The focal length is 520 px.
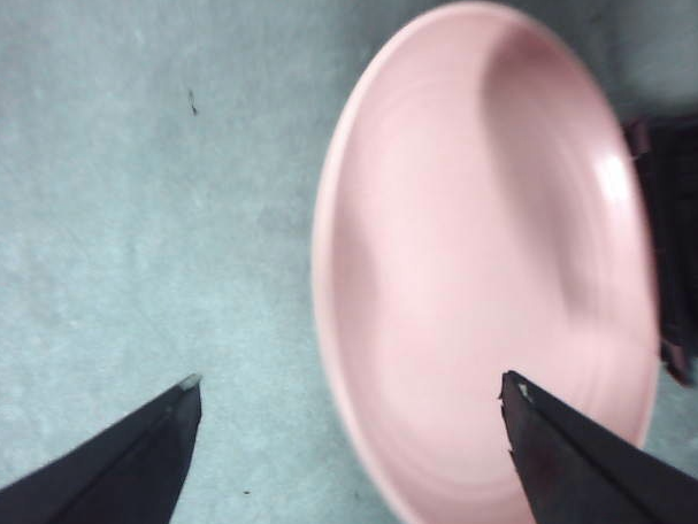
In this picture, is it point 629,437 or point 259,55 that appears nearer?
point 629,437

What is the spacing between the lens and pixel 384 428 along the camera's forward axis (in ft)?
0.58

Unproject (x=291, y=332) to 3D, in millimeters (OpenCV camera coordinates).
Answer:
(-35, 44, 321)

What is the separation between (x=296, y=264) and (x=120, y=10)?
0.663ft

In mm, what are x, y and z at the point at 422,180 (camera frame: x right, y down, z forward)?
(31, -34, 220)

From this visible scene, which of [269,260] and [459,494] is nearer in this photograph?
[459,494]

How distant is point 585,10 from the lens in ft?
0.88

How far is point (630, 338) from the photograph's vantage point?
0.813ft

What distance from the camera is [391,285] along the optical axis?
202 mm

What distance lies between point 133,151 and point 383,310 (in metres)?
0.23

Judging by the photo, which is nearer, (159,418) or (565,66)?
(159,418)

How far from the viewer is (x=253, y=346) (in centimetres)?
32.9

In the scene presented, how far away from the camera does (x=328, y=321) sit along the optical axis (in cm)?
15.1

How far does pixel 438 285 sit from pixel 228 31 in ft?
0.70

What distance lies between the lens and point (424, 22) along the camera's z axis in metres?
0.19

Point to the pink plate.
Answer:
[483, 266]

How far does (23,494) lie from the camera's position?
0.253 ft

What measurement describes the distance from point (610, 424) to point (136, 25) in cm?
35.4
